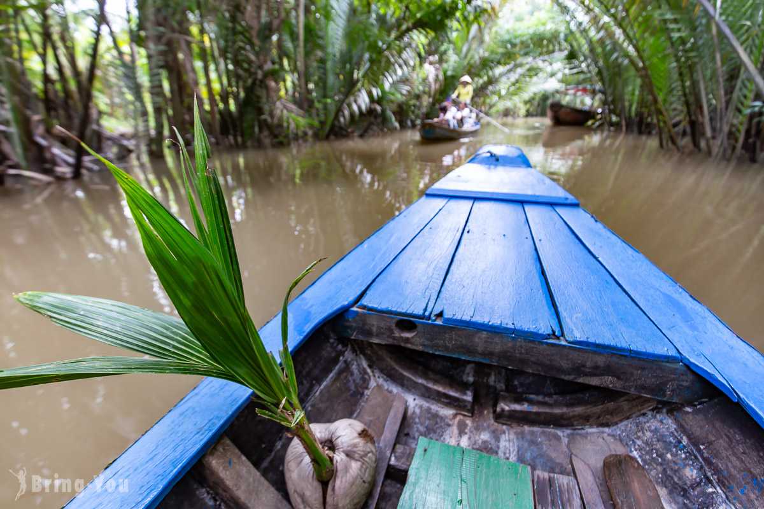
(1) Find the depth of the weathered wooden plank at x=531, y=356.
Solution: 115.5cm
(2) What is the distance between the camera and the blue painted plank at x=677, y=315?
Solution: 121.8cm
(3) Let me know the depth of the surface at x=440, y=396.
Solution: 134.4cm
